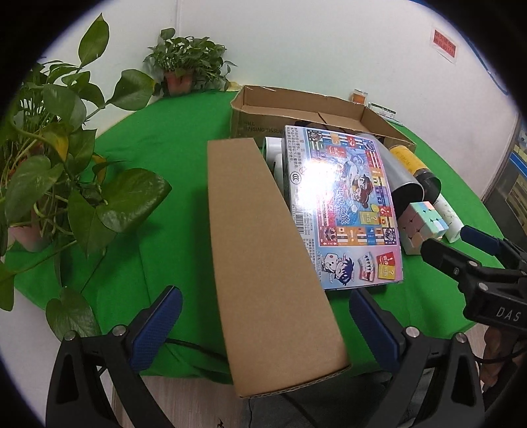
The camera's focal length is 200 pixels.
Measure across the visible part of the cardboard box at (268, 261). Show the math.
Physical span ~ 5.3 cm
Edge pixels: (214, 273), (308, 253)
Apparent span = sqrt((308 - 214)**2 + (273 - 253)**2) = 96 px
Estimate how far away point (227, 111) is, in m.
0.514
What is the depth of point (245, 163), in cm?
17.3
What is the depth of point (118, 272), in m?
0.171
